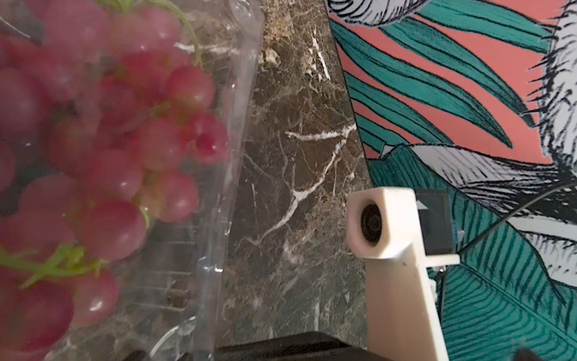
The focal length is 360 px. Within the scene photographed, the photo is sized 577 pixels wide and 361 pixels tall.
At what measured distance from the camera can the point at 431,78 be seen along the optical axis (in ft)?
1.28

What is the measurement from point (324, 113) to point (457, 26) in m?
0.17

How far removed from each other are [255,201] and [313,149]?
8.2 centimetres

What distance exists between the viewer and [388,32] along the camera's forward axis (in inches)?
15.83

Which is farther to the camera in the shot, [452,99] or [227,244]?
[452,99]

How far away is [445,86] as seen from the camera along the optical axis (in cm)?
38.4

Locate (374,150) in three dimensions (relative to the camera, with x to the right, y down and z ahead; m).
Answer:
(0.115, -0.038, 0.466)

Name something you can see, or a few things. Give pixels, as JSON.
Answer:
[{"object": "clear container", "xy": [231, 185]}, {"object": "red grapes", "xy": [4, 163]}]

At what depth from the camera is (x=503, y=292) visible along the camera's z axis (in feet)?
1.39

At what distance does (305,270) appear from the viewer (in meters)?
0.28

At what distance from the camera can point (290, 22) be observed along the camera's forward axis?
306 mm

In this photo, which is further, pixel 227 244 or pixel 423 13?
pixel 423 13

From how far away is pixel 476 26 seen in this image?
13.71 inches

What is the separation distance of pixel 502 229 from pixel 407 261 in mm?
313

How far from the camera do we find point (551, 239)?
37.1cm

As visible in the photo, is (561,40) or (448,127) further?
(448,127)

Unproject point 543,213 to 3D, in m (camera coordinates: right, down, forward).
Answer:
(0.277, 0.033, 0.367)

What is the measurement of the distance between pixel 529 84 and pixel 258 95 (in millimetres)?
275
